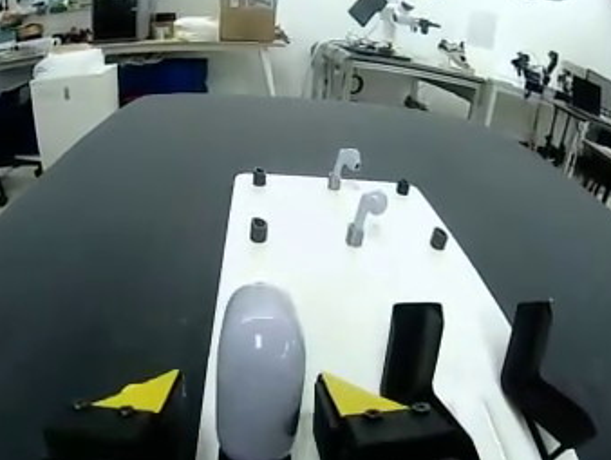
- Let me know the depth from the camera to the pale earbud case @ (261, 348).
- 9 centimeters, roughly.
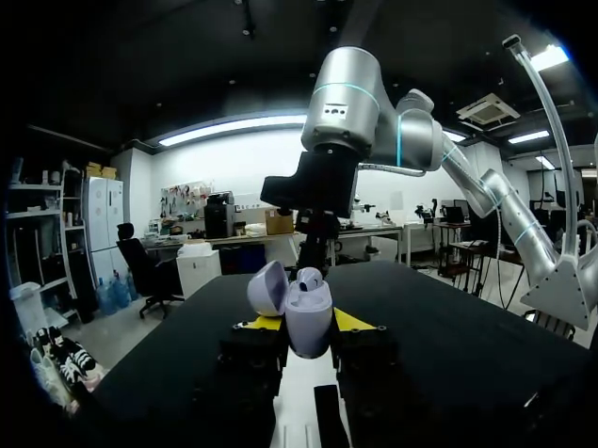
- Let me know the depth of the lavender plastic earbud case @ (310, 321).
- 9 centimeters, roughly.
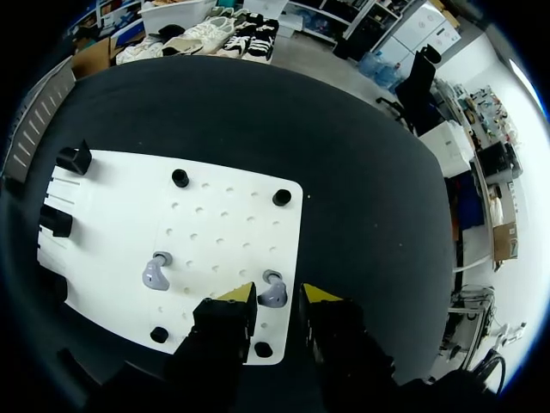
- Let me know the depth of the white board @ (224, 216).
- 13 centimeters, roughly.
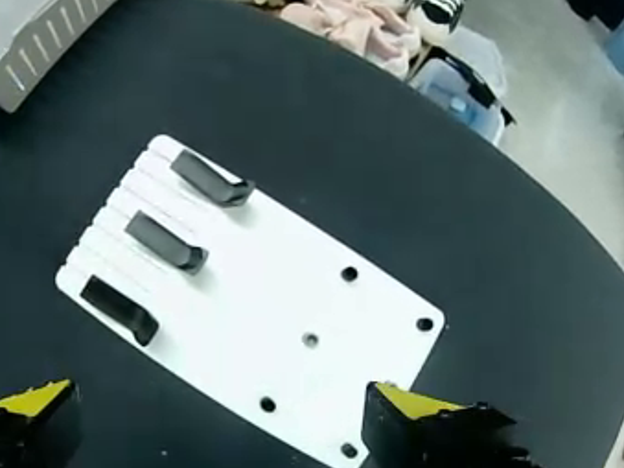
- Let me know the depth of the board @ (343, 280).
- 31 centimeters, roughly.
